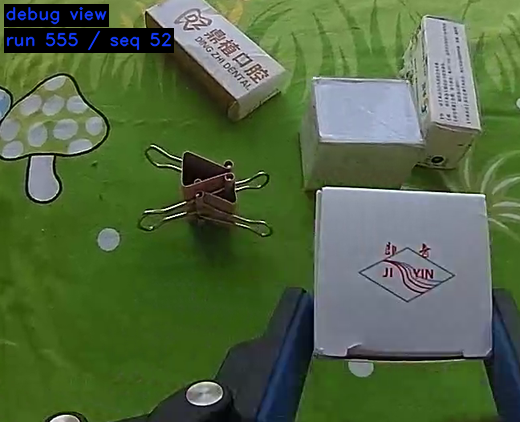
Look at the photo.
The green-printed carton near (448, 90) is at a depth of 0.206 m.
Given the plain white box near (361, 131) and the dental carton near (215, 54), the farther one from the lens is the dental carton.
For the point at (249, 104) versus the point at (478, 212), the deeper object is the point at (249, 104).
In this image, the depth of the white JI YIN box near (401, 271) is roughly 0.106 m.
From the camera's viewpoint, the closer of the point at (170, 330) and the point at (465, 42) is the point at (170, 330).
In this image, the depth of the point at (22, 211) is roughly 0.200 m.
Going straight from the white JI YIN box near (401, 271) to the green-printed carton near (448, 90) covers 0.132 m.
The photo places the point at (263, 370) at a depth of 0.089 m.
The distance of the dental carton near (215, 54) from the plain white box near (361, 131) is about 0.086 m.
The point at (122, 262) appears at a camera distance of 0.195 m.
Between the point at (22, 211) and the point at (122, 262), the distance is 0.053 m.
